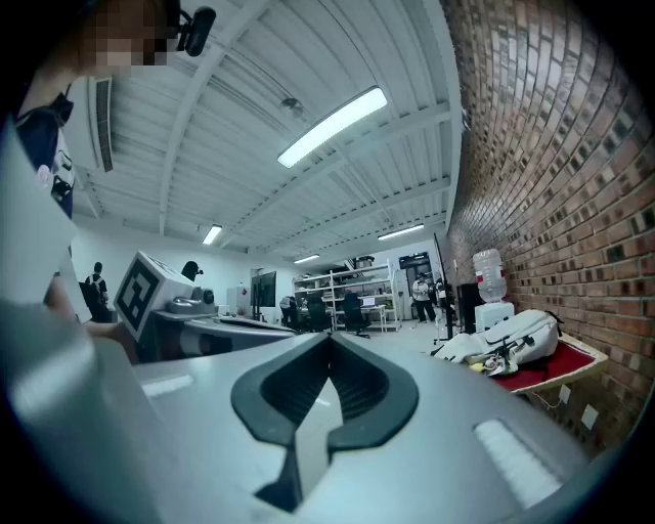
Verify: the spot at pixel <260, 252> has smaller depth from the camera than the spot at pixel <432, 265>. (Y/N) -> N
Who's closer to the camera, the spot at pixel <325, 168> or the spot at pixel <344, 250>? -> spot at pixel <325, 168>
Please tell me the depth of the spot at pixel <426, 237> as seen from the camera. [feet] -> 13.0
